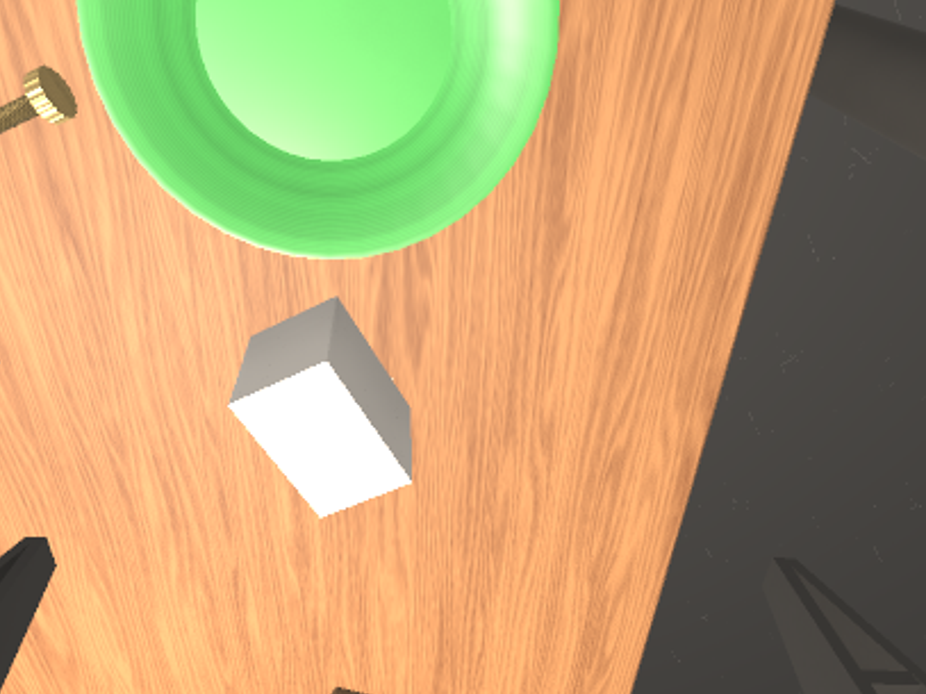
The gripper must shift which way to line up with the block at (x=326, y=408), left or right?
Hmm, left.
Please say if the bolt at (x=39, y=101) is on the left or right of the tool.
Looks like left.
Please estimate how far the block at (x=326, y=408) lies ahead of the gripper tips along its pointing axis.
Approx. 0.157 meters.
How far off is the plate at (x=321, y=80) from the hand's fingertips?
The fingertips are 0.205 meters from the plate at (x=321, y=80).
